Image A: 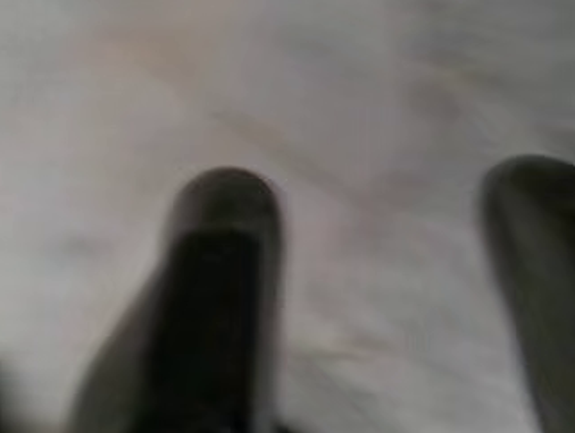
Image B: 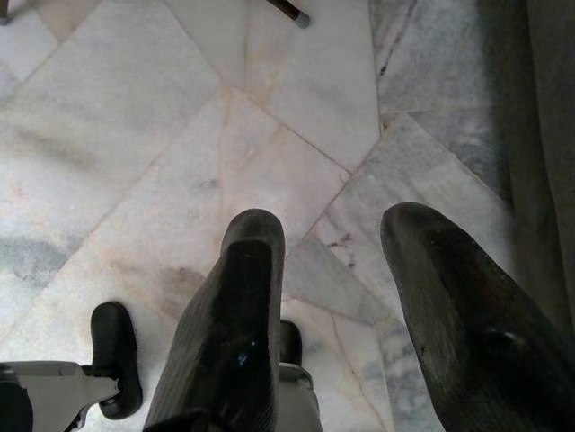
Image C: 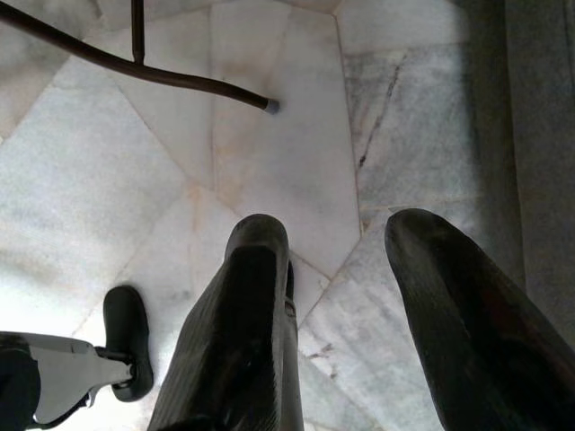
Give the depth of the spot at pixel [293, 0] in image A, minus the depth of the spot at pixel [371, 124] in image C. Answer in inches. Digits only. 5.3
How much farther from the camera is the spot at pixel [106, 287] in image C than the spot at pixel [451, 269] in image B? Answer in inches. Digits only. 22.5
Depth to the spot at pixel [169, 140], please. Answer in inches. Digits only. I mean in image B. 27.1
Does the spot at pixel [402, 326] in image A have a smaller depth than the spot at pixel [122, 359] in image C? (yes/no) no
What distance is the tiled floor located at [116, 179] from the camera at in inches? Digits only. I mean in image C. 25.5
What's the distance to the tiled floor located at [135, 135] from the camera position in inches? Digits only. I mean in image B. 27.2
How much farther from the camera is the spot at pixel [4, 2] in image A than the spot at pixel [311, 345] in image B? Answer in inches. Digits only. 5.6
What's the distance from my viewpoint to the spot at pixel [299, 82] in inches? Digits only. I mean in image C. 25.6
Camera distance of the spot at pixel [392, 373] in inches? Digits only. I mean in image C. 24.8
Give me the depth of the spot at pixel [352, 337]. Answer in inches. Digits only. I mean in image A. 26.3
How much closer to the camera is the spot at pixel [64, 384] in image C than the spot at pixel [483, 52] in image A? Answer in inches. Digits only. 14.9
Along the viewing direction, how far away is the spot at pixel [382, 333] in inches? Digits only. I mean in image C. 24.9
